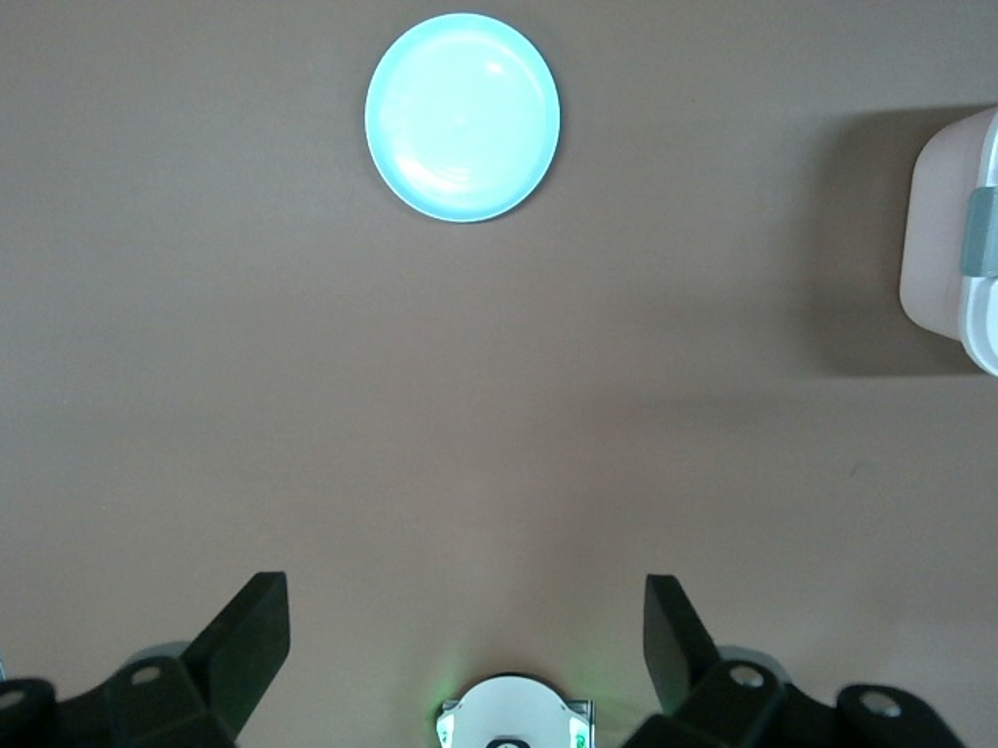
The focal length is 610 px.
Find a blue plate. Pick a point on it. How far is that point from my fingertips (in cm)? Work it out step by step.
Where the fingertips would meet: pixel (466, 609), depth ≈ 16.4 cm
Blue plate: pixel (462, 112), depth ≈ 57.7 cm
Ahead = object depth − fingertip depth = 57.7 − 16.4 = 41.3 cm
Right of the fingertips ≈ -3.0 cm
Down from the fingertips ≈ -31.9 cm
Straight-line distance = √(ahead² + right² + down²) = √(41.3² + (-3.0)² + (-31.9)²) = 52.3 cm
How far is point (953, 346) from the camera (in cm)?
61.3
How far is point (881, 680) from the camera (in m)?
0.713
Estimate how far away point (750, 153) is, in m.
0.578
